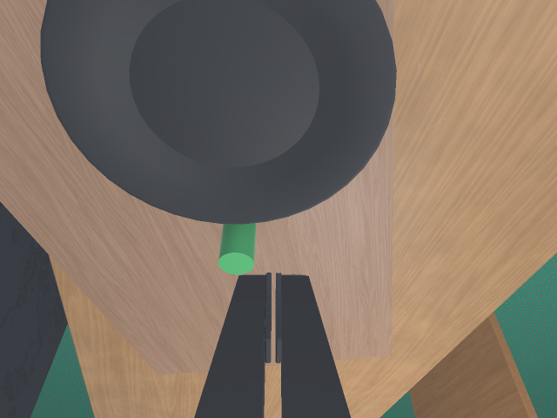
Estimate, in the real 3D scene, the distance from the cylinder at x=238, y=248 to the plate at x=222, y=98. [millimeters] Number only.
135
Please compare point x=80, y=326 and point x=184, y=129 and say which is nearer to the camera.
point x=184, y=129
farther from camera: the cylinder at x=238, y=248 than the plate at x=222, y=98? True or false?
true
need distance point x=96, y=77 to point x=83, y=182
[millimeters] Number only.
121
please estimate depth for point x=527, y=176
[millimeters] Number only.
378
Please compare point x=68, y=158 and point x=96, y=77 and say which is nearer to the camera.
point x=96, y=77
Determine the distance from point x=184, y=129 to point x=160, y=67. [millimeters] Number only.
53
